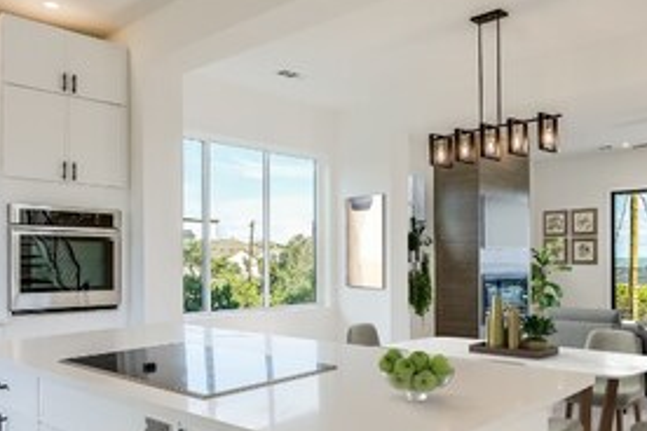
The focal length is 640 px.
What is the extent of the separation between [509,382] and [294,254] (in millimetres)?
4927

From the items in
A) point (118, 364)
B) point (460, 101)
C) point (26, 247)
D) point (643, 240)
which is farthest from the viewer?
point (643, 240)

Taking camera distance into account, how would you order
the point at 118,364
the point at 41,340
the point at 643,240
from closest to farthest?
the point at 118,364, the point at 41,340, the point at 643,240

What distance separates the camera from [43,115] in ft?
14.1

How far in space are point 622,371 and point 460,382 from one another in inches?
60.6

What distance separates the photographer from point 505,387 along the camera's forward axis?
1.74m

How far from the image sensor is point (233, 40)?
4.04 metres

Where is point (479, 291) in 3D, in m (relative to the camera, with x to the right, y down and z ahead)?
(1.80, 0.89, 7.20)

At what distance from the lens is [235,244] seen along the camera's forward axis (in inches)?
243

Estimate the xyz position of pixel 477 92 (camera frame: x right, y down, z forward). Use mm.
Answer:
(1349, -1050, 5591)

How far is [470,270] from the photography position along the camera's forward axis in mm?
7268

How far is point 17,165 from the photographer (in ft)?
13.6

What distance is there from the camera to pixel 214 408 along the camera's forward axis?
5.23ft

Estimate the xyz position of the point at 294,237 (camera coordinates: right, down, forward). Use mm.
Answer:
(-289, 256, 6679)

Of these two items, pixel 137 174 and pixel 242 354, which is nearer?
pixel 242 354

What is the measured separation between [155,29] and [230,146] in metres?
1.86

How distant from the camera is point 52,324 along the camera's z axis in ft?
13.9

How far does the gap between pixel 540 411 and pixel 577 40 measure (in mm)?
3951

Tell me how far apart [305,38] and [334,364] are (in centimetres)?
324

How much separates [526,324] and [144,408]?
98.5 inches

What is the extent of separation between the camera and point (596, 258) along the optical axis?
972 centimetres

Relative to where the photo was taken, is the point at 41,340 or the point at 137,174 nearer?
the point at 41,340

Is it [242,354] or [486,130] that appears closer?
[242,354]
